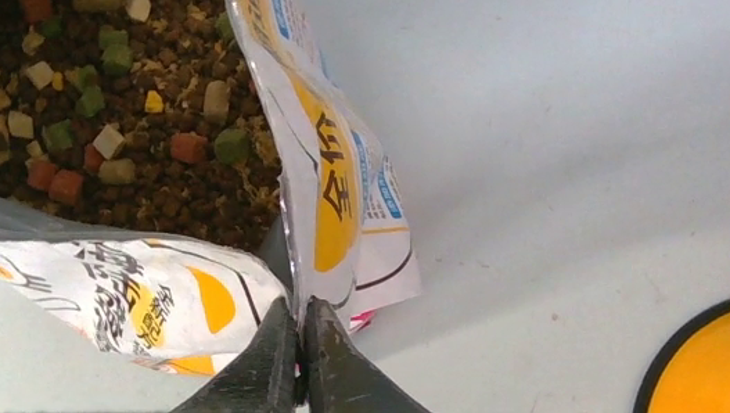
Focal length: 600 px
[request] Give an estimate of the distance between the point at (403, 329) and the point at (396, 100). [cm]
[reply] 16.0 cm
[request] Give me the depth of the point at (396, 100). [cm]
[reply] 43.3 cm
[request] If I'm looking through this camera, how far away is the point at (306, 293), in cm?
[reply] 13.6 cm
